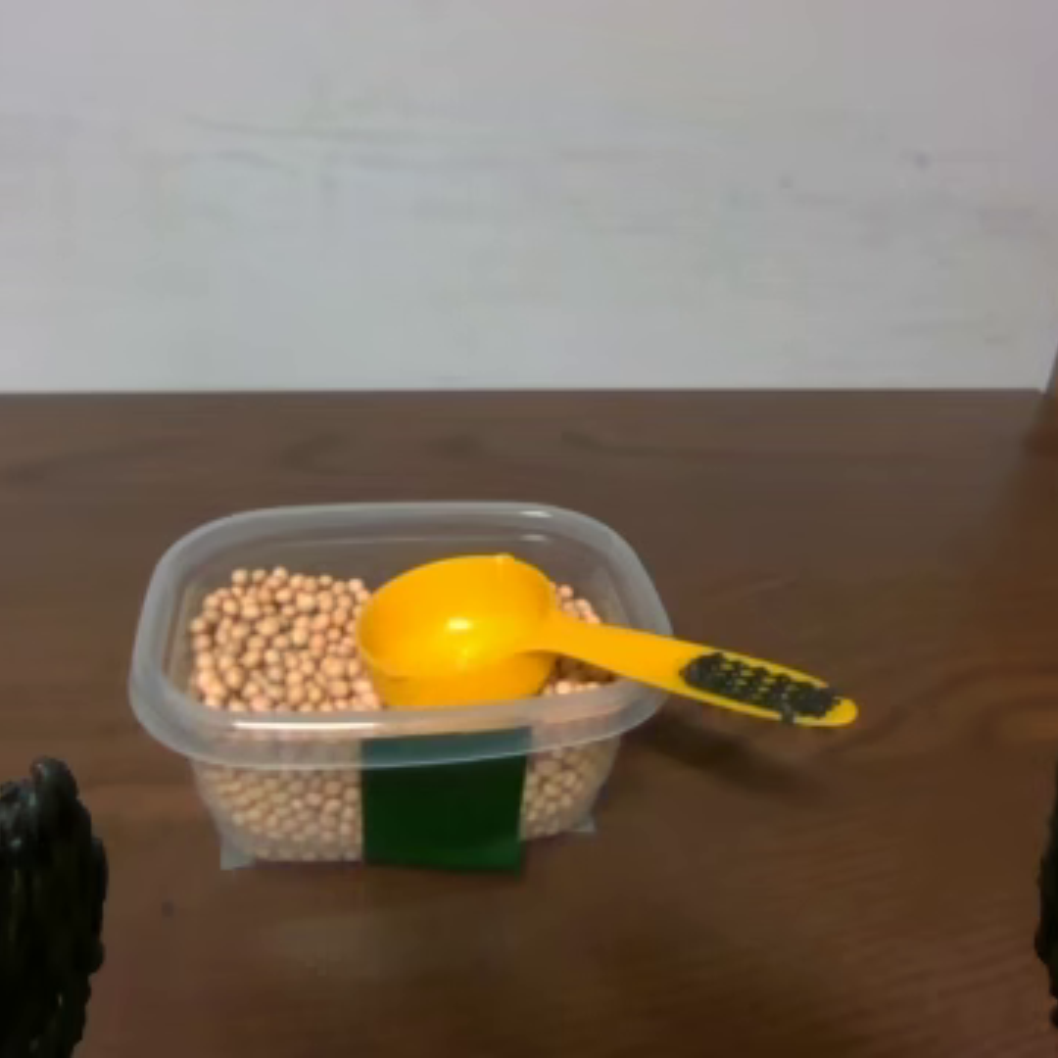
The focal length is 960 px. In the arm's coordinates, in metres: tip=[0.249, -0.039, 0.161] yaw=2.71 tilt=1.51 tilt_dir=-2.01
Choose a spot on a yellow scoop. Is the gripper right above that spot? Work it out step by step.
Yellow scoop: at (465, 630)
Going straight down, the gripper lands: below the picture
Error right in the picture ≈ -0.022 m
Error up in the picture ≈ 0.179 m
Picture right, in the arm's axes = (cos(yaw), sin(yaw)) = (cos(2.71), sin(2.71)) = (-0.908, 0.418)
Picture up, in the arm's axes = (-sin(yaw), cos(yaw)) = (-0.418, -0.908)
Move = error right × picture right + error up × picture up = -0.022 × (-0.908, 0.418) + 0.179 × (-0.418, -0.908) = (-0.055, -0.172) m
Goal = tip + move = (0.249, -0.039) + (-0.055, -0.172) = (0.194, -0.211) m
Distance to move = √((-0.055)² + (-0.172)²) = 0.181 m
Lined up (within 0.02 m)? 0.181 ≥ 0.02, so no
